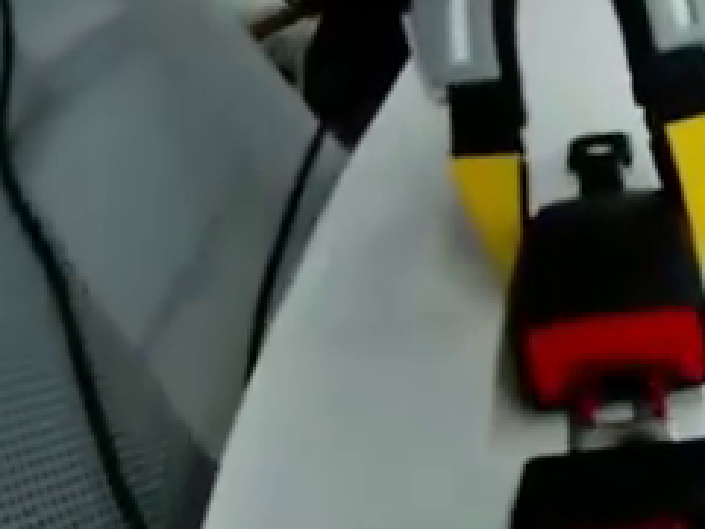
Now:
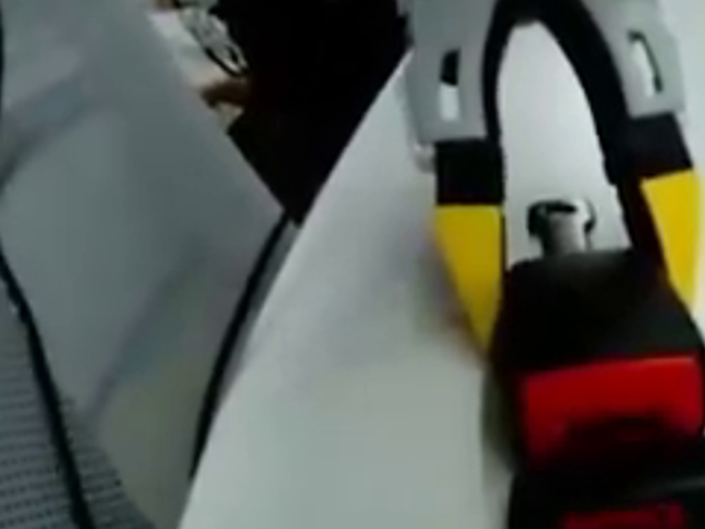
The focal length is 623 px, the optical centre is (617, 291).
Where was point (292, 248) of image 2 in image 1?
[338, 179]
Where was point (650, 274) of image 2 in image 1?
[672, 222]
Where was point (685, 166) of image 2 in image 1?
out of view
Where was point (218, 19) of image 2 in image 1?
out of view
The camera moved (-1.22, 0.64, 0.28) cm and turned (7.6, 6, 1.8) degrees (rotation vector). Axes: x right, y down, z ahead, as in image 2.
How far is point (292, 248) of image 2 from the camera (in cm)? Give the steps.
In image 1: (338, 179)
Lens distortion: too large to triangulate
Depth ≈ 26.6 cm
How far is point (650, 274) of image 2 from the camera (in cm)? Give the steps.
In image 1: (672, 222)
Lens distortion: small
Corrected for the turn = (672, 222) rotated by (-7.6, -6, -1.8) degrees = (606, 304)
Disparity in x = 606 − 650 = -44 px
Pixels from centre = 606 − 617 = -11 px
Depth = (focal length × move right − pixels from centre × move ahead) / disparity = (623 × (-1.22) − (-11) × 0.28) / (-44) = (-760.06 − (-3.08)) / (-44) = -756.98 / (-44) = 17.2 cm
